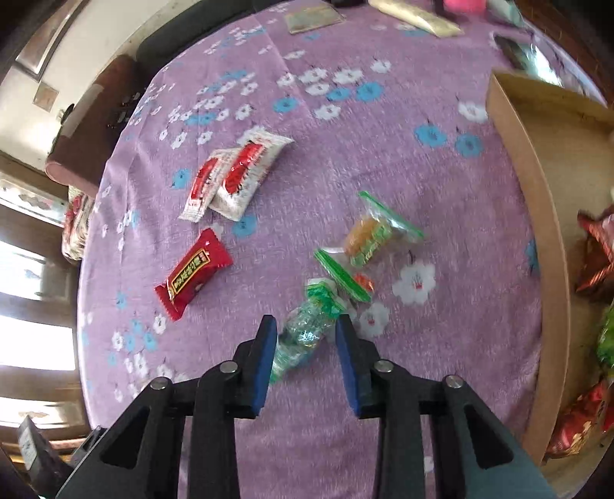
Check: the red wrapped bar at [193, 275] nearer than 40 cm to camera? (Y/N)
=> Y
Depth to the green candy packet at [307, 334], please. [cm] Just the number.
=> 11.7
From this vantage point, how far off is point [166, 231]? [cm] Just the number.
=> 19.7
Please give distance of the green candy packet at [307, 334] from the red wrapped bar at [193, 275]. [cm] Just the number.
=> 9.1
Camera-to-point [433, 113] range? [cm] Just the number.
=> 13.4
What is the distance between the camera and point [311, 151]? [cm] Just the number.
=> 16.0
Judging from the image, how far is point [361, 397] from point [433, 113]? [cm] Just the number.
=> 18.7
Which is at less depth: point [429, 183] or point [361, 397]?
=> point [361, 397]
